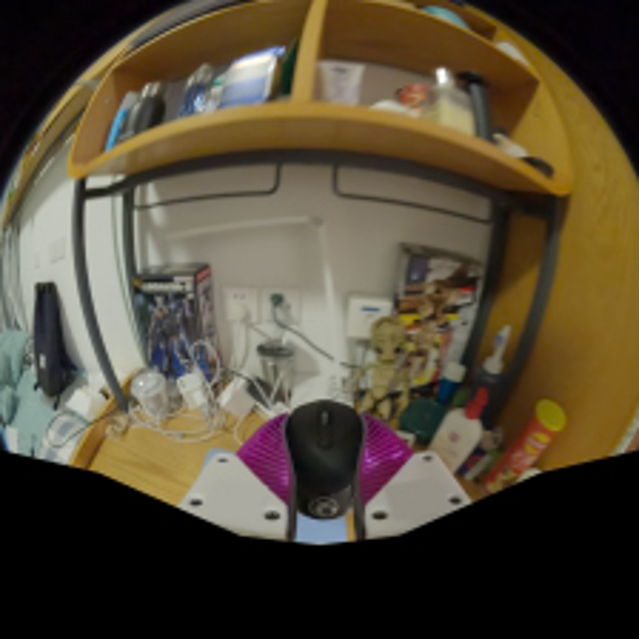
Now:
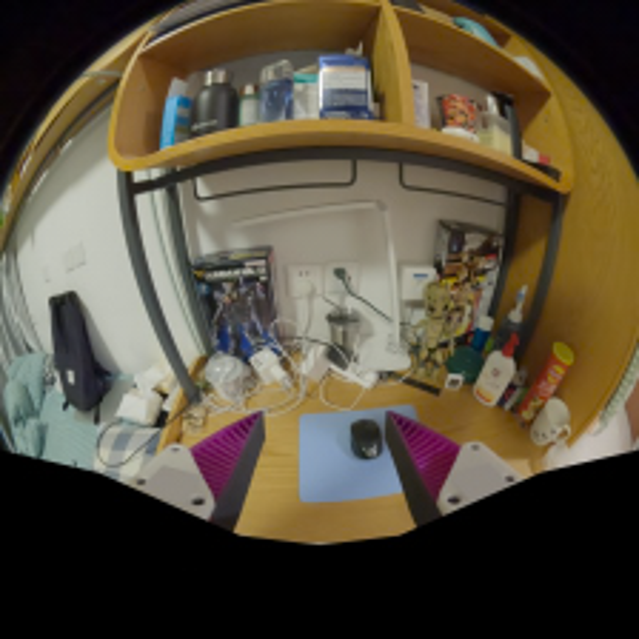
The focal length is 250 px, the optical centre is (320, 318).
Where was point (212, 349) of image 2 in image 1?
[149, 363]
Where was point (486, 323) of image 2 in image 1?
[456, 373]
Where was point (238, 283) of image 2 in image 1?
[167, 298]
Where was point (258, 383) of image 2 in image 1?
[182, 406]
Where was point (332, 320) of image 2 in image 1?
[263, 352]
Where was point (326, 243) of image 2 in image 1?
[264, 265]
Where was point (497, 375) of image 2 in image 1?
[456, 440]
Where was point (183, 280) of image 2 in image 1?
[129, 289]
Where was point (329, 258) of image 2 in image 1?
[266, 281]
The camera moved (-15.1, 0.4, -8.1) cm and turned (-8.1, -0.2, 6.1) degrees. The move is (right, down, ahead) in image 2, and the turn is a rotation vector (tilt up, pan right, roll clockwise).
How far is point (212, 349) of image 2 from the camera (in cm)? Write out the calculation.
Same point in image 1: (149, 363)
Lens distortion: too large to triangulate
Depth ~ 67.1 cm
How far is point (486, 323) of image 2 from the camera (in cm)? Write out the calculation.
Same point in image 1: (456, 373)
Lens distortion: too large to triangulate
Depth ~ 58.3 cm
